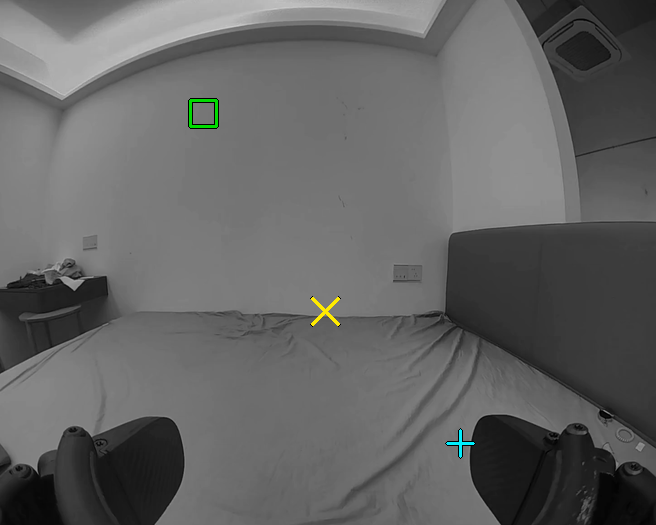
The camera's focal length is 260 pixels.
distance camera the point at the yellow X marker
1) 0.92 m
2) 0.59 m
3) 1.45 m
3)
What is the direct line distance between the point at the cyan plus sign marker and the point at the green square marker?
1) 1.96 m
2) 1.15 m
1)
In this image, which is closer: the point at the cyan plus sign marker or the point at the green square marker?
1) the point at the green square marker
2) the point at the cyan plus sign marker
2)
